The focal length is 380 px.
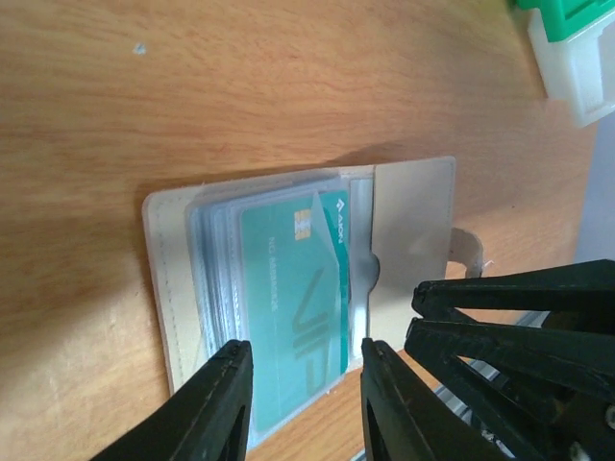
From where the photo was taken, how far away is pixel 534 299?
0.145m

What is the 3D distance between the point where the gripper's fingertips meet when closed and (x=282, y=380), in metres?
0.056

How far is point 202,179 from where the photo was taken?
0.122 m

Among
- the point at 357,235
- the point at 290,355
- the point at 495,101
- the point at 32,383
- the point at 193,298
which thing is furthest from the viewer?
the point at 495,101

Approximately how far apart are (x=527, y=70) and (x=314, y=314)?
11.43 inches

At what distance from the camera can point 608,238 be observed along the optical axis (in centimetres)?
57.2

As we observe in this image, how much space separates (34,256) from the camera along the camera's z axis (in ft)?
0.307

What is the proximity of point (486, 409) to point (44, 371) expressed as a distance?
5.56 inches

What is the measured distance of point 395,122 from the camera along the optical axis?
0.191 meters

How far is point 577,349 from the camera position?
0.372ft

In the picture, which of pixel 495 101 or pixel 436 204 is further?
pixel 495 101

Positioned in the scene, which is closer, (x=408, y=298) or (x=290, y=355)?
(x=290, y=355)

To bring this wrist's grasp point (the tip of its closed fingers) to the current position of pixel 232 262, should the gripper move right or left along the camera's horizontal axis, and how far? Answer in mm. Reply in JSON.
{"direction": "left", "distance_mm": 24}

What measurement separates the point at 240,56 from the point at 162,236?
0.211ft

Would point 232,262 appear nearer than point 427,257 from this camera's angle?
Yes

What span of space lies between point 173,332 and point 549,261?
494 mm

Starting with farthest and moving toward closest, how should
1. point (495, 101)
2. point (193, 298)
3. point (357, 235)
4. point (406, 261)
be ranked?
point (495, 101) > point (406, 261) > point (357, 235) > point (193, 298)

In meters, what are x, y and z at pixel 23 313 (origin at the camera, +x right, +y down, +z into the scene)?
(-0.071, 0.022, 0.094)

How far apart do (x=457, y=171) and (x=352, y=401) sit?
0.160 metres

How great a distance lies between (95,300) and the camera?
10.6 centimetres

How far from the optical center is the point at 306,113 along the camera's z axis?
0.487 ft

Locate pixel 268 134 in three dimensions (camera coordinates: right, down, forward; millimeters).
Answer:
(-13, -34, 138)

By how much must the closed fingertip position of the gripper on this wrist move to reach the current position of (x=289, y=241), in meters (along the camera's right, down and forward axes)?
(-0.006, -0.029, 0.040)

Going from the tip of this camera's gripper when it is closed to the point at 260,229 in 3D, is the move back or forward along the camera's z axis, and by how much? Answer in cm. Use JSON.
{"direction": "forward", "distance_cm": 3.1}

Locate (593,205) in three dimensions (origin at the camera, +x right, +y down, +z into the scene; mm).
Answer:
(443, -35, 571)

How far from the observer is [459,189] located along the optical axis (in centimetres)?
25.6

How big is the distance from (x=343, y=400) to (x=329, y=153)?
132 millimetres
